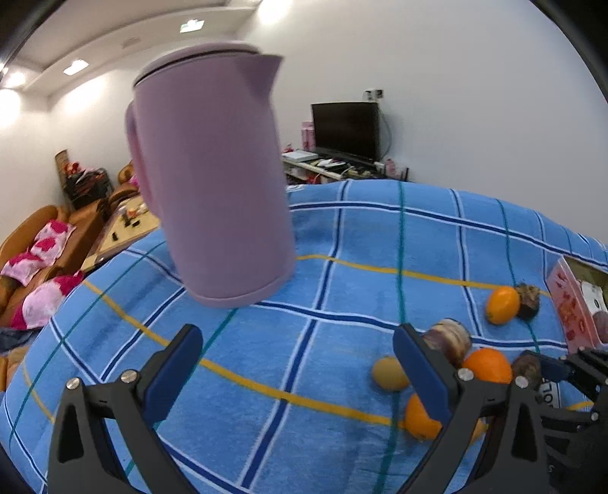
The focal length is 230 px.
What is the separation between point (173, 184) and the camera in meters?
0.15

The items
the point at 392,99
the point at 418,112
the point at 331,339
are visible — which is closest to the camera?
the point at 331,339

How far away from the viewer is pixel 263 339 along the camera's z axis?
18.3cm

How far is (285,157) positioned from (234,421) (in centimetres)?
226.6

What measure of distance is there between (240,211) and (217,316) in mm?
102

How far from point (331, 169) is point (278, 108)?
1616mm

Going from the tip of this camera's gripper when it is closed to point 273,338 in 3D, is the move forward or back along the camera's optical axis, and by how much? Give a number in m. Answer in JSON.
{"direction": "forward", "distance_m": 0.052}

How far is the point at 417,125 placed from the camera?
1.20 meters

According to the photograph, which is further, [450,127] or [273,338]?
[450,127]

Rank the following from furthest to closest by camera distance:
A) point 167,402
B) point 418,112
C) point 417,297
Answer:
point 418,112
point 417,297
point 167,402

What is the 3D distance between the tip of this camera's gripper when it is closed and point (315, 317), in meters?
0.07

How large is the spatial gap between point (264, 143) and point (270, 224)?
71 millimetres

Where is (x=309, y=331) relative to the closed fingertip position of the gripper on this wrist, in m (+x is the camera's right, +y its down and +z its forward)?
(0.010, 0.024, 0.055)

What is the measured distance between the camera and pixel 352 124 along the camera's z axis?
1.51m

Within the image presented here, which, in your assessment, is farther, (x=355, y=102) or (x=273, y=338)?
(x=355, y=102)

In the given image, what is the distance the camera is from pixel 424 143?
1.22m

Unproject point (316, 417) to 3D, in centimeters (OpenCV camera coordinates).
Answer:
(1.2, 10.1, 12.5)

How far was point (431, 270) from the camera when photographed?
22.5cm

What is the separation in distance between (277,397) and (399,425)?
3.37 inches

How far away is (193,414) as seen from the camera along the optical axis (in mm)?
126

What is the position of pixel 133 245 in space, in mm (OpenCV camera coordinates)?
(-242, -22, 281)

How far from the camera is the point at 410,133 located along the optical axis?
1265mm

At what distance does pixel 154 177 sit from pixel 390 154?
67.90 inches

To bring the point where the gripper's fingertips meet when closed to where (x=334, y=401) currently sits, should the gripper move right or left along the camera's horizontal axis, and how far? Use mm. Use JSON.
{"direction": "right", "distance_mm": 25}

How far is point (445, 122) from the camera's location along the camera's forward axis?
1.01m

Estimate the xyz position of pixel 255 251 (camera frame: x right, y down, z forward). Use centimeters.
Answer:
(-3.7, -0.7, 20.2)
